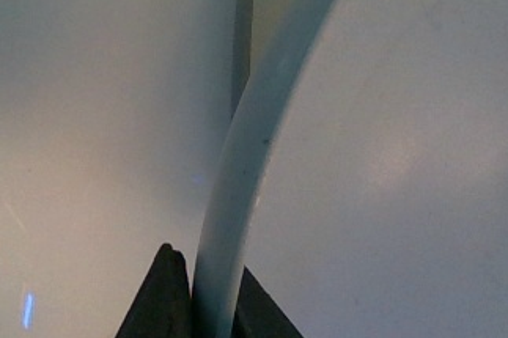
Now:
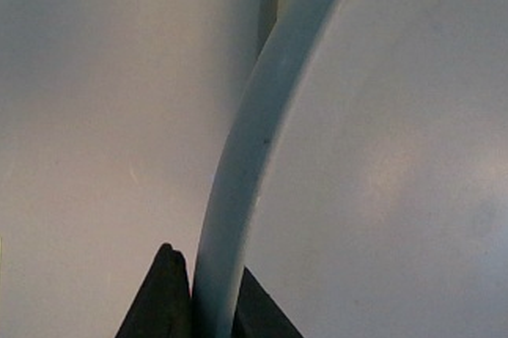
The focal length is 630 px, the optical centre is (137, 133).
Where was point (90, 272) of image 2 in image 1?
[77, 273]
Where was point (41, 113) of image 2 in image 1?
[25, 116]
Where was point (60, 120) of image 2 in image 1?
[44, 122]
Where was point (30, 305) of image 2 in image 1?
[18, 307]
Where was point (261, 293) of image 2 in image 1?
on the gripper
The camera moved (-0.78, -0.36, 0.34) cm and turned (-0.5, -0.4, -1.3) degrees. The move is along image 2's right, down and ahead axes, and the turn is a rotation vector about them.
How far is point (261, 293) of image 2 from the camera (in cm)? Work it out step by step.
Match in image 1: it moves with the camera, so can't triangulate
Depth by eye ≈ 8.4 cm
